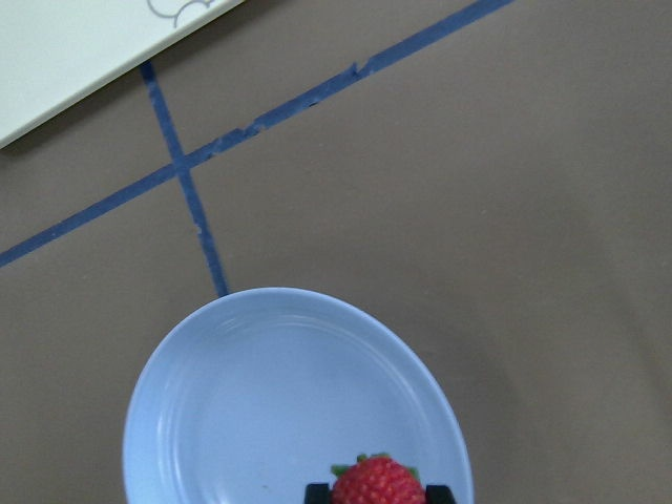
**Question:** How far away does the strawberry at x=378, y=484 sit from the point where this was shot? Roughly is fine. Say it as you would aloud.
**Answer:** One hundred forty-two millimetres

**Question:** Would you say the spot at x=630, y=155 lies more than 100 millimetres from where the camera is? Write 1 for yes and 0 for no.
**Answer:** 1

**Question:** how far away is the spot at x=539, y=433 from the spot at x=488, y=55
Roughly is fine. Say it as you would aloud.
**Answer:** Two hundred two millimetres

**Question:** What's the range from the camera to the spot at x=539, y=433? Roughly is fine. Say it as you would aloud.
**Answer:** Two hundred forty-seven millimetres

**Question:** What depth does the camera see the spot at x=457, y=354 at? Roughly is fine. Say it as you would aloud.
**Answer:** Two hundred sixty-one millimetres

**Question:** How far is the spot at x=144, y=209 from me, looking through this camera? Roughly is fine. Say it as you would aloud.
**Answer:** Three hundred twenty-six millimetres

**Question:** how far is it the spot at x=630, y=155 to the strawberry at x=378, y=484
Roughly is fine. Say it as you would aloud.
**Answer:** Two hundred four millimetres

